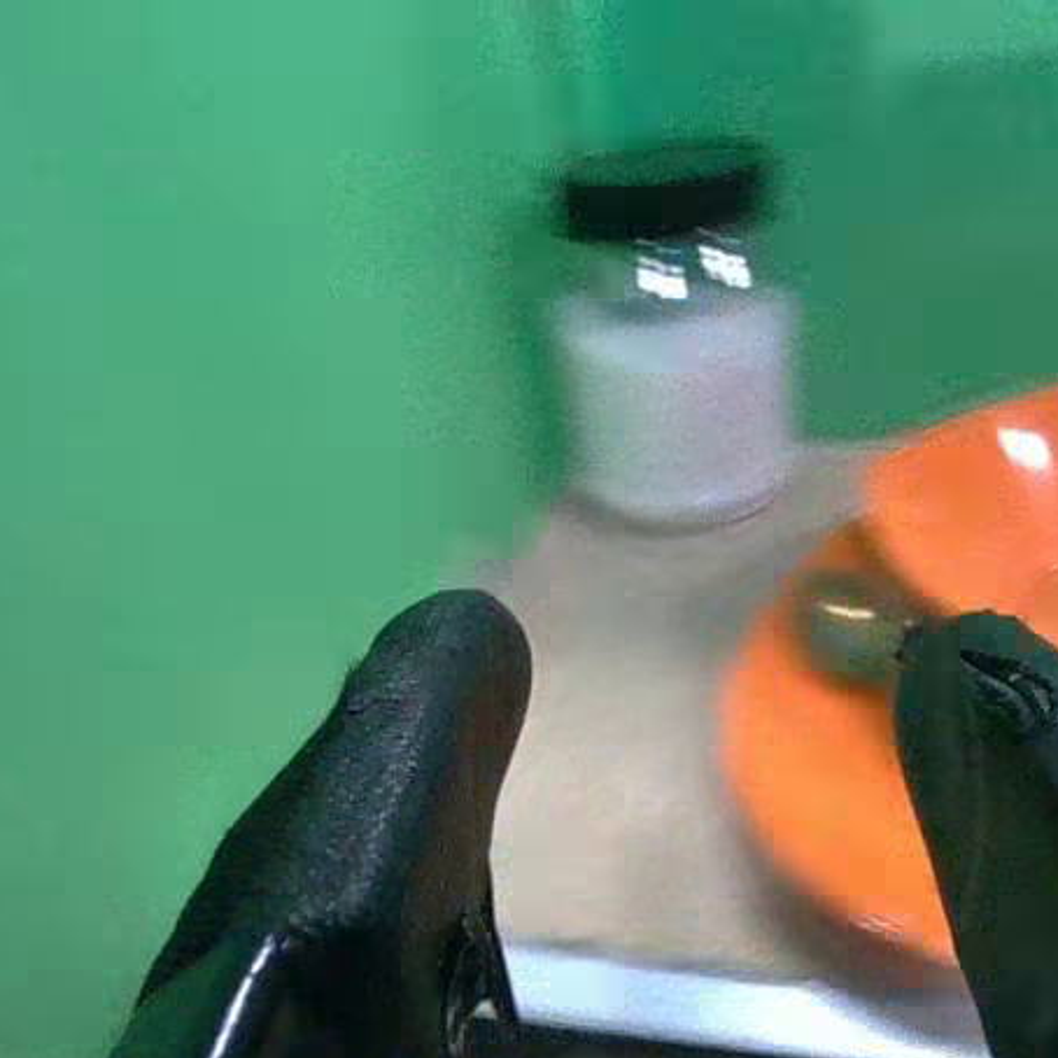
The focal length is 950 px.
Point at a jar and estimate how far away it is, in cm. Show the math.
Pixel: (674, 325)
Edges: (555, 334), (793, 334)
Apparent size = 793 − 555 = 238 px
True size ≈ 11.1 cm
Distance = focal length × true size / apparent size = 950 × 11.1 / 238 = 44.3 cm
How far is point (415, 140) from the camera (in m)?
0.346
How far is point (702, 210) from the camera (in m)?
0.377
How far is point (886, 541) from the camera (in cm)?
31.1
